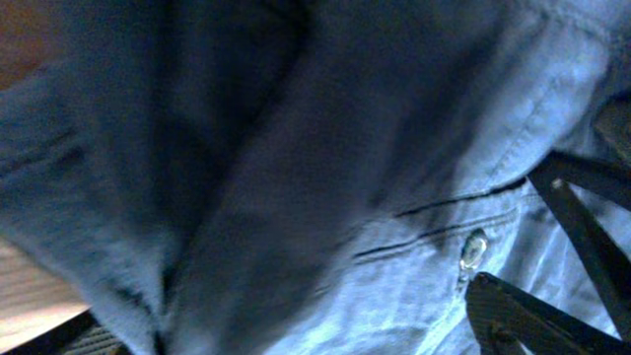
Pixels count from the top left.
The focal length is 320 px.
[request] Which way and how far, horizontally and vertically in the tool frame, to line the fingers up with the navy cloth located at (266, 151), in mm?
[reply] left 13 mm, up 41 mm
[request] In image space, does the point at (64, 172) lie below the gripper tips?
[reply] no
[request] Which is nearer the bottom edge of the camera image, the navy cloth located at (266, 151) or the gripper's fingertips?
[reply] the gripper's fingertips
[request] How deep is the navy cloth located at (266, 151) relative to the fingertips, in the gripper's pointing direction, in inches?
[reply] 0.4 in
